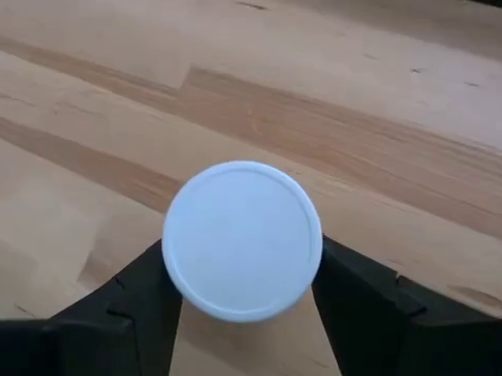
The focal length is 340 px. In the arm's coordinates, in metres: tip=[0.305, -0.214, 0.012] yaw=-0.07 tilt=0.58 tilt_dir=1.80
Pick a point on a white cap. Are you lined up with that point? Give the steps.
White cap: pixel (241, 244)
Spot straight below the gripper: (251, 245)
Error right in the image ≈ 0.001 m
Error up in the image ≈ -0.001 m
Image right, in the arm's axes = (cos(yaw), sin(yaw)) = (cos(-0.07), sin(-0.07)) = (0.998, -0.070)
Image up, in the arm's axes = (-sin(yaw), cos(yaw)) = (0.070, 0.998)
Move = error right × image right + error up × image up = 0.001 × (0.998, -0.070) + (-0.001) × (0.070, 0.998) = (0.001, -0.001) m
Target = tip + move = (0.305, -0.214) + (0.001, -0.001) = (0.306, -0.215) m
Length of the move = √(0.001² + (-0.001)²) = 0.001 m
Lined up (within 0.02 m)? 0.001 < 0.02, so yes
